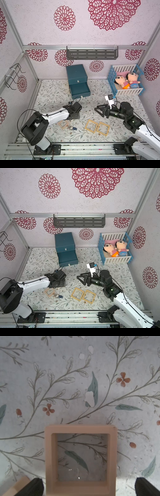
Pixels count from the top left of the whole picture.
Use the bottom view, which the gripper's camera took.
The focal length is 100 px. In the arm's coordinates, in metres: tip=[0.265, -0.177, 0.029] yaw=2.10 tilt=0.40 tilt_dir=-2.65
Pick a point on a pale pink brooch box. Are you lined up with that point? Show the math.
Pale pink brooch box: pixel (80, 460)
Where the gripper would land: (91, 470)
Offset right in the image ≈ -0.012 m
Offset up in the image ≈ 0.011 m
Image right, in the arm's axes = (cos(yaw), sin(yaw)) = (cos(2.10), sin(2.10)) = (-0.505, 0.863)
Image up, in the arm's axes = (-sin(yaw), cos(yaw)) = (-0.863, -0.505)
Move = offset right * image right + offset up * image up = -0.012 * (-0.505, 0.863) + 0.011 * (-0.863, -0.505) = (-0.003, -0.016) m
Target = tip + move = (0.265, -0.177) + (-0.003, -0.016) = (0.262, -0.193) m
Distance to move = sqrt((-0.003)^2 + (-0.016)^2) = 0.016 m
Lined up (within 0.02 m)? 0.016 < 0.02, so yes
